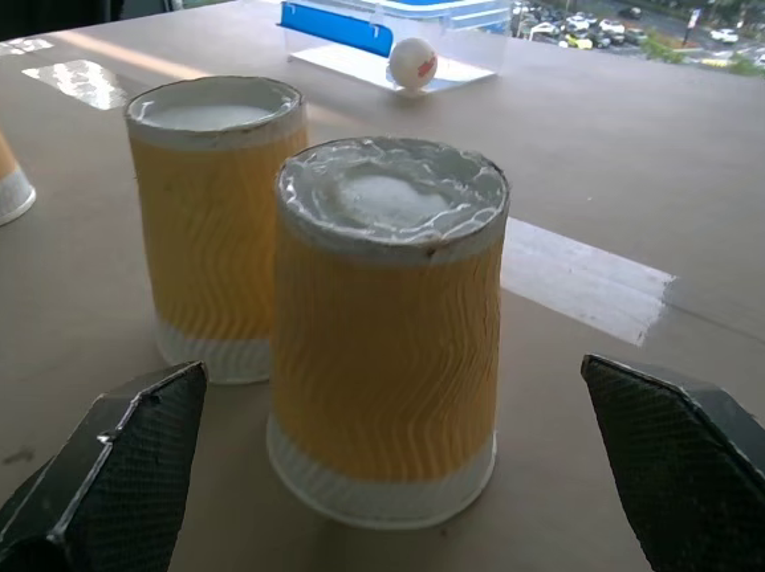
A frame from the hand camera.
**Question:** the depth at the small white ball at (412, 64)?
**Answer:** 15.9 in.

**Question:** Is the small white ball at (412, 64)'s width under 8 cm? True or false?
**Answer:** True.

